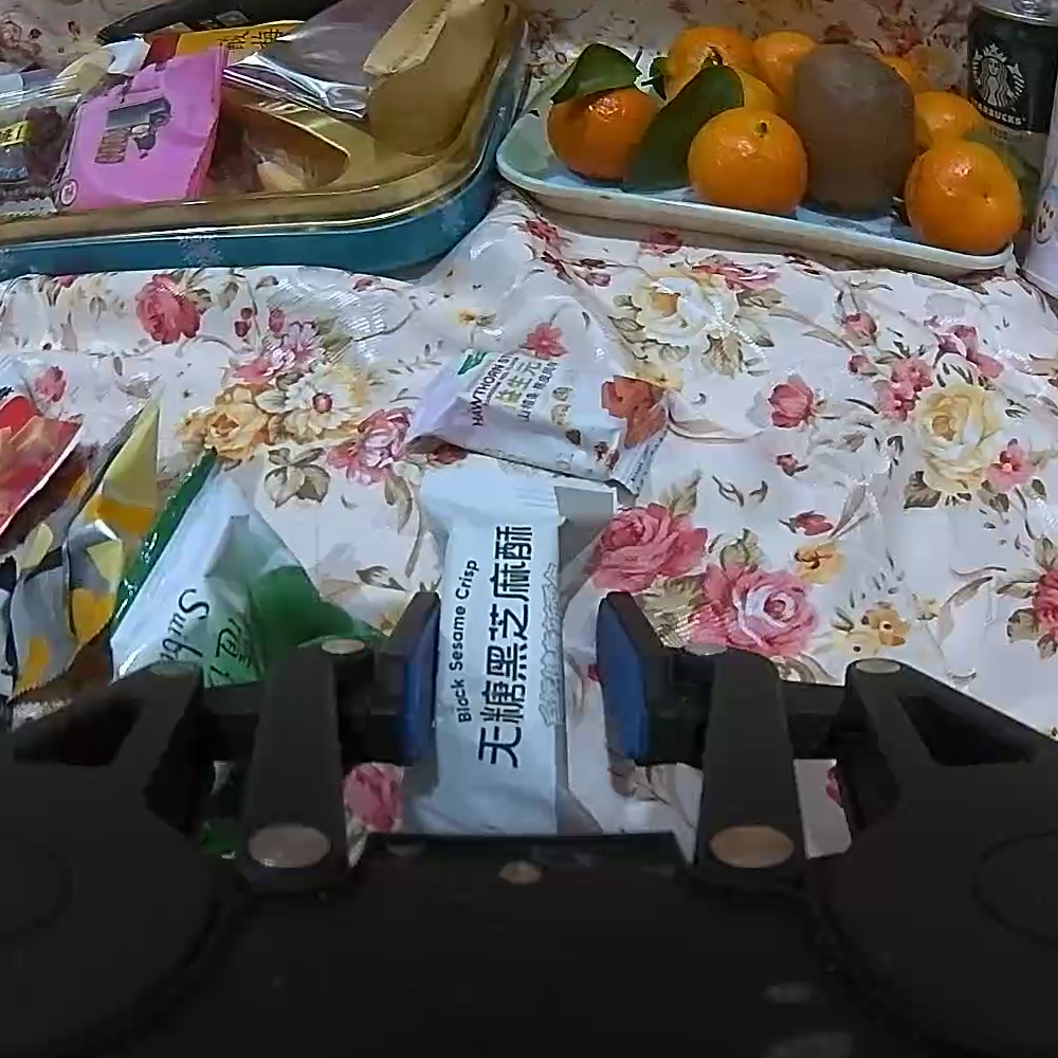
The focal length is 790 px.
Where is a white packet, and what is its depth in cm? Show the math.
Pixel: (549, 414)
Edges: (430, 383), (660, 442)
Span in the image = √((660 − 430)² + (442 − 383)²) = 237 px
True span ≈ 6.3 cm
Depth = focal length × true span / span in the image = 790 × 6.3 / 237 = 21.0 cm
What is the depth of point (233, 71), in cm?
27.0
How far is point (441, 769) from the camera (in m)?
0.120
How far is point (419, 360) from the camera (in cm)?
22.2
